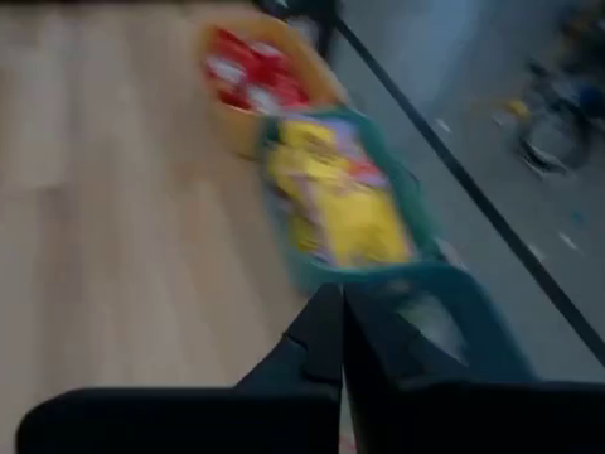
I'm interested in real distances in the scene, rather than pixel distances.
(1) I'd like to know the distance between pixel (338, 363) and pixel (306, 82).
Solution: 36.2 centimetres
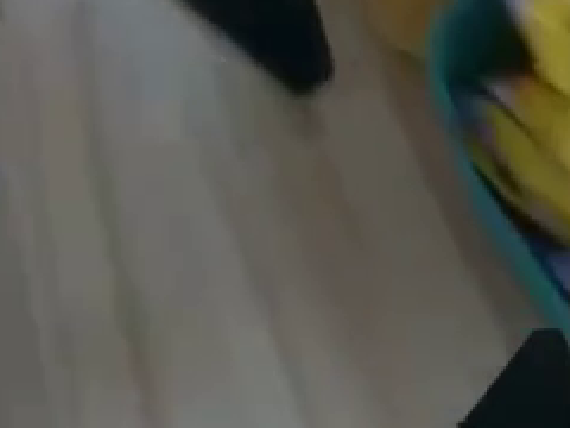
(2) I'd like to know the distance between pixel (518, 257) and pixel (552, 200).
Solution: 2.5 centimetres
